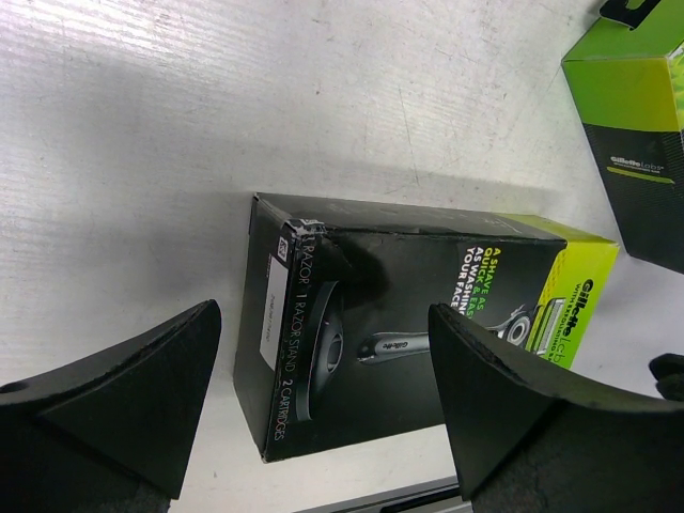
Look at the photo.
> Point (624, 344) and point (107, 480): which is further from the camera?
point (624, 344)
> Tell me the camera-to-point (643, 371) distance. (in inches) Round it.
16 inches
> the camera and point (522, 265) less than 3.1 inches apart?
no
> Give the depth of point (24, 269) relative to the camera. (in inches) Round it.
6 inches
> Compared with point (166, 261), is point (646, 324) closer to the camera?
no
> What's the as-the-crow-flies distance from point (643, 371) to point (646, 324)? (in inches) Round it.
3 inches
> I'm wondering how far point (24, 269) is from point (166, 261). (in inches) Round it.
2 inches
